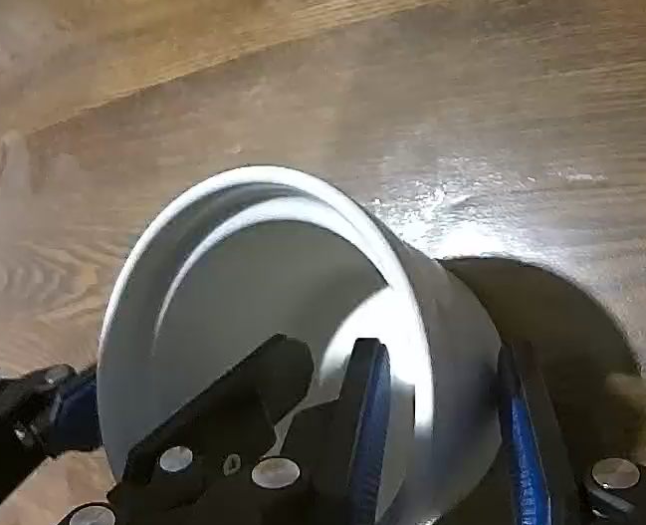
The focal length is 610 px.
Operator: Find the distance between the surface at (284, 206) and the camera. Use cm.
Robot: roughly 12.6 centimeters
Operator: Estimate the camera's range to the surface at (585, 7). Use cm.
Robot: roughly 15.0 centimeters
Operator: If I drew a straight line from the surface at (246, 335) to the surface at (356, 323), how long would it be (cm)?
Robot: roughly 3.0 centimeters
Operator: Find the depth of the surface at (356, 323). Use cm.
Robot: roughly 16.5 centimeters
Operator: How far back from the lens is the surface at (246, 335) (cm)?
Robot: roughly 15.7 centimeters
Operator: Depth of the surface at (483, 105) from the viewer (cm)?
Robot: roughly 16.3 centimeters
Operator: Which of the two, the surface at (269, 150) or the surface at (614, 308), is further from the camera?
Robot: the surface at (269, 150)
Operator: Roughly how far is the surface at (269, 150) from the surface at (614, 308) in the actual scene (cm)?
Robot: roughly 12.4 centimeters
